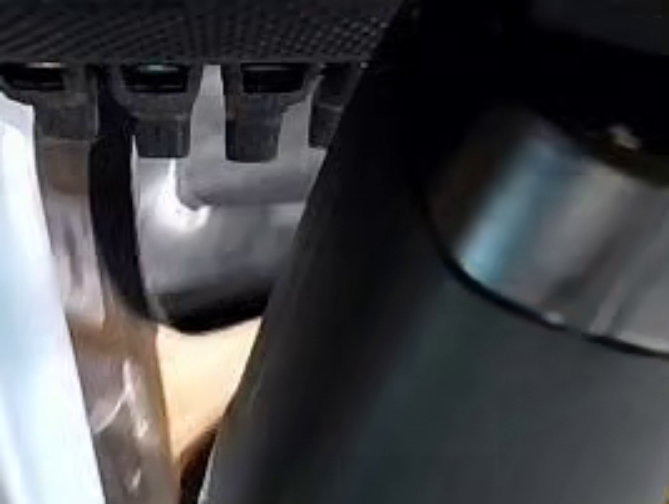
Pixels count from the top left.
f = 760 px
the surface at (294,11) distance from viewpoint - 82 mm
3D distance between the surface at (349,201) and the surface at (454,399) - 19 mm
camera range to the surface at (342,144) - 69 mm
range to the surface at (657,6) - 60 mm
